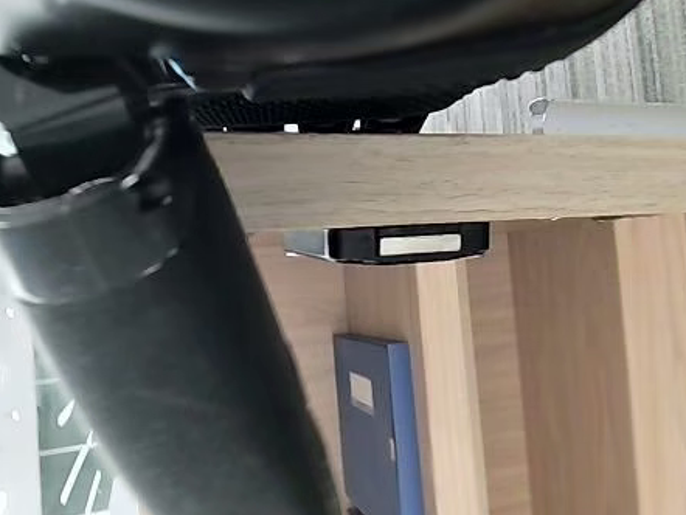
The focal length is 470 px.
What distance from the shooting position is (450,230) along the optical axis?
12.8 centimetres

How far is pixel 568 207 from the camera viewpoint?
127 millimetres

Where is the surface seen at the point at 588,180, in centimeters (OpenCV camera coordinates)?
(6.0, -1.9, 12.7)

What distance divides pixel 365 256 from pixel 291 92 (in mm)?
67

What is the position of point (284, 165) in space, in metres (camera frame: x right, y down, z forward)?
(-0.012, -0.020, 0.099)

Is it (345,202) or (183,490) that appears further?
(345,202)

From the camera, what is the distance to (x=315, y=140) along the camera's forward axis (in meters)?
0.10

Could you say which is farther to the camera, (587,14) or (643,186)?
(643,186)

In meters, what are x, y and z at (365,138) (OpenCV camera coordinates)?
(0.005, -0.026, 0.107)

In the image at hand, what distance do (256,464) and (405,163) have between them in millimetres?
72

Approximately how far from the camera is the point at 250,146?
0.317ft

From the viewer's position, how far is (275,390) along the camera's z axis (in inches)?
2.63

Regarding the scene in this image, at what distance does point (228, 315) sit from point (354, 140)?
59mm

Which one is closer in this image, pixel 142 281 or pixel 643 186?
pixel 142 281

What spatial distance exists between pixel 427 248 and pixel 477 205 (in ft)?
0.06

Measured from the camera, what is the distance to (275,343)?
0.226 feet

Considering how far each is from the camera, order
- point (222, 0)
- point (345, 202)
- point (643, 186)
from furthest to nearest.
point (643, 186), point (345, 202), point (222, 0)

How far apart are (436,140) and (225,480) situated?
8.4 cm

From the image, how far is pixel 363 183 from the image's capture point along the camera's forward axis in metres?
0.11

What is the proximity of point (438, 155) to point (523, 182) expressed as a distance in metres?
0.02

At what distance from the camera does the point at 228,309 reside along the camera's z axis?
6.0cm

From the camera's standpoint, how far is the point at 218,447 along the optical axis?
0.06 meters

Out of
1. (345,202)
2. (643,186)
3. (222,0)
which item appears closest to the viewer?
(222,0)
